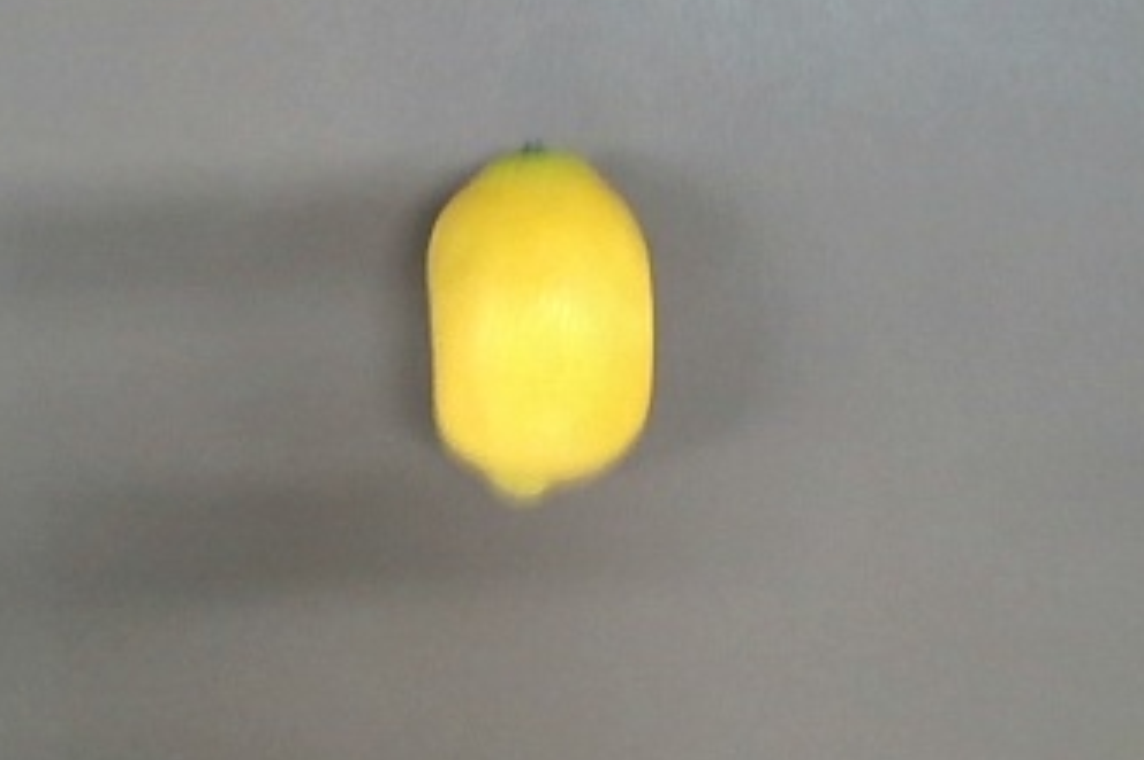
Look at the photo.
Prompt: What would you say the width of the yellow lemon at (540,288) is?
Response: To fit around the yellow lemon at (540,288), the fingers should spread 5 centimeters.

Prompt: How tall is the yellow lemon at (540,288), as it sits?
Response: In this pose, the height of the yellow lemon at (540,288) is 6 centimeters.

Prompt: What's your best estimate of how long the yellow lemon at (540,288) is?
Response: At its longest, the yellow lemon at (540,288) measures roughly 9 centimeters.

